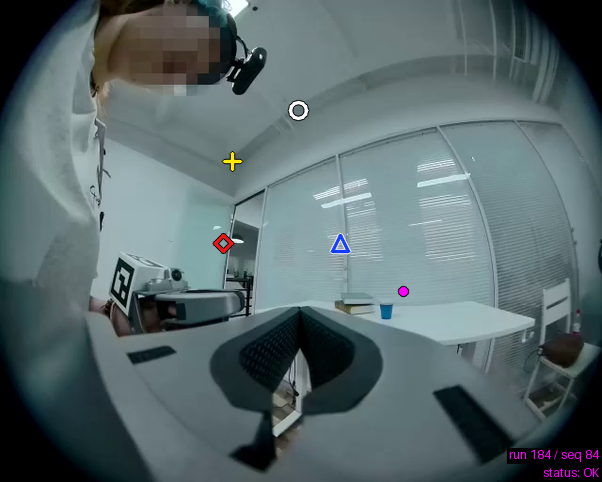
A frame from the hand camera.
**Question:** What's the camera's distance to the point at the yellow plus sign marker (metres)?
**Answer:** 2.49

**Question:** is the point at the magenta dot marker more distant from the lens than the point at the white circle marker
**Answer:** No

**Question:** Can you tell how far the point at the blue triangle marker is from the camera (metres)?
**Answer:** 1.17

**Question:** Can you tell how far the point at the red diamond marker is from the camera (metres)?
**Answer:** 2.15

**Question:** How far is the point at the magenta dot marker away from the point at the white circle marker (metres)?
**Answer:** 2.66

